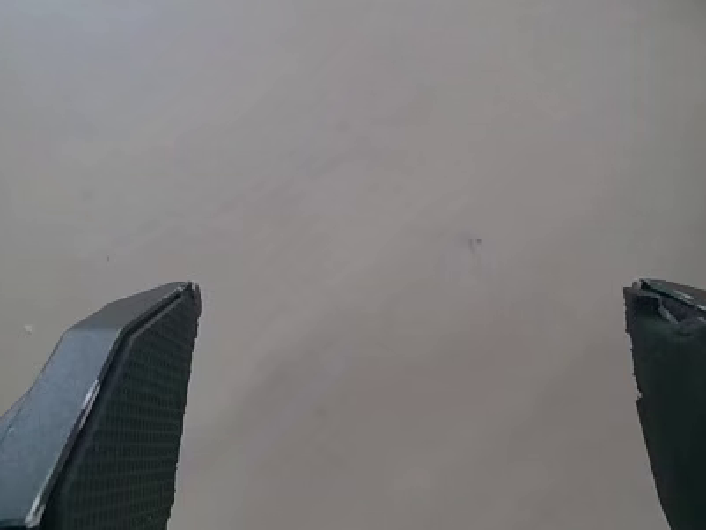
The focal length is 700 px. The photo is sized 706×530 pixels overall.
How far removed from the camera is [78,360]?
7.2 cm

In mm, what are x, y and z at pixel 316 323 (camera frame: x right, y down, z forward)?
(-8, 13, 152)

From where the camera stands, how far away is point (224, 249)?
0.536 ft

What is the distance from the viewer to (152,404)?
82 millimetres

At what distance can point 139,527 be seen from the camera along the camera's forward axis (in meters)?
0.077

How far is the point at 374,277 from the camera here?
0.519 ft

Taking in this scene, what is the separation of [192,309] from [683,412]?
0.215ft

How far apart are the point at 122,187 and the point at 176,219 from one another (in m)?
0.018

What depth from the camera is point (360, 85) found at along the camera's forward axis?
19.0cm

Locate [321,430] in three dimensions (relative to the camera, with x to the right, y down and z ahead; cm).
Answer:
(-0.6, 3.2, 13.5)

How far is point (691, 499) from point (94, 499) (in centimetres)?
6.5

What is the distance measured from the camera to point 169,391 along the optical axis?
0.291 feet

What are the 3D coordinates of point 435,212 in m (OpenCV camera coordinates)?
(0.020, -0.013, 0.167)

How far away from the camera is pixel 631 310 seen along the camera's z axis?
99 mm

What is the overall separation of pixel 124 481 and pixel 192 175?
0.370 feet

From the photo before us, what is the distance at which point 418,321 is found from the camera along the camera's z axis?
0.151 meters

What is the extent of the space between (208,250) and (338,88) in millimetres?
60
